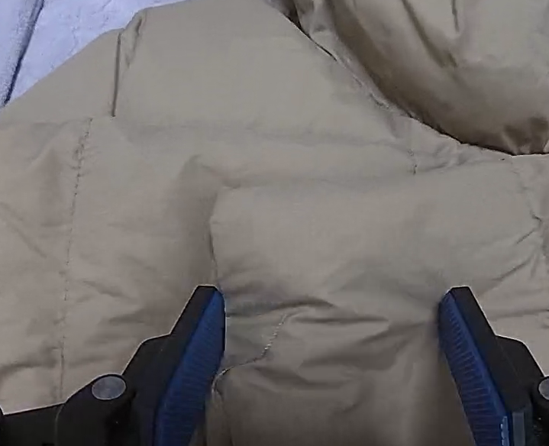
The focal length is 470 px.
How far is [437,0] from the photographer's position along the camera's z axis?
5.40 inches

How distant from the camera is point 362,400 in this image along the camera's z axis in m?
0.10

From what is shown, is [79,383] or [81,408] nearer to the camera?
[81,408]

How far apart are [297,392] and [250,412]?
1.2 centimetres

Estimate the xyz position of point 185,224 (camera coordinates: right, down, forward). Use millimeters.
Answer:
(-23, 1, 121)

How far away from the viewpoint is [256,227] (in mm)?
121

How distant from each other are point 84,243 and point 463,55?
12.8 cm

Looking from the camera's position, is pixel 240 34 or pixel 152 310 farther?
pixel 240 34

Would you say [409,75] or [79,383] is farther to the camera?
[409,75]

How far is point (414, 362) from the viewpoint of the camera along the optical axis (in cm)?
10.9

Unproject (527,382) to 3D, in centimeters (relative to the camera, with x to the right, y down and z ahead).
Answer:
(4.6, 3.1, 7.6)

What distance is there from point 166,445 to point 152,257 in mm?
53

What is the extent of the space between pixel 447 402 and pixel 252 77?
111mm

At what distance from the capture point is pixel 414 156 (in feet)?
0.46

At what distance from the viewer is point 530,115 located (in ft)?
0.46

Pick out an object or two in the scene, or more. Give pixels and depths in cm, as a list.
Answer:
- tan puffer jacket [404, 189]: 12.8 cm

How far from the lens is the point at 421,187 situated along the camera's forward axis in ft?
0.42

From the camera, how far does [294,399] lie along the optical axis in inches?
4.17
